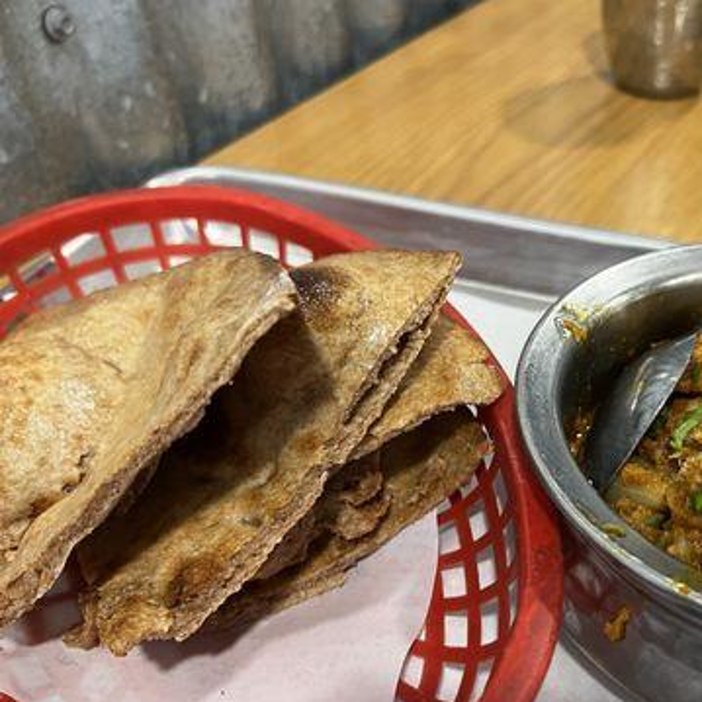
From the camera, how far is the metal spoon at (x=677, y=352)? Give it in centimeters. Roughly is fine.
39
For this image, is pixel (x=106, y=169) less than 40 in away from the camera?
Yes
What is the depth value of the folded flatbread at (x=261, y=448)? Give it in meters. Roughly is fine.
0.35
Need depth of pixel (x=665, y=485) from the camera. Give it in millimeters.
367
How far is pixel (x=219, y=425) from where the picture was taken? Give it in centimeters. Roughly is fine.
36
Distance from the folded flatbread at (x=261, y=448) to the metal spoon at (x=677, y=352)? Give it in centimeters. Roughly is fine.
12
